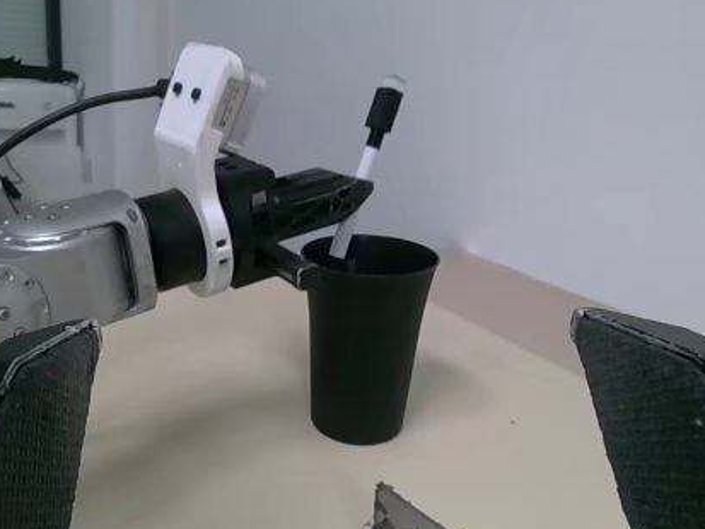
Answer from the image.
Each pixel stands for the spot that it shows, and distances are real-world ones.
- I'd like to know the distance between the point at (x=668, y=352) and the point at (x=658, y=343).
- 0.3cm.
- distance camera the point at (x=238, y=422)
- 42.0cm.
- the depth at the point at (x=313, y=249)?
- 42.5cm.
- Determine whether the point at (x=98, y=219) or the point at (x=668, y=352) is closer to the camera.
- The point at (x=668, y=352).
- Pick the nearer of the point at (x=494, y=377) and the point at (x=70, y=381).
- The point at (x=70, y=381).
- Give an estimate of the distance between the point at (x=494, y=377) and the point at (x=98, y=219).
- 34.2cm.
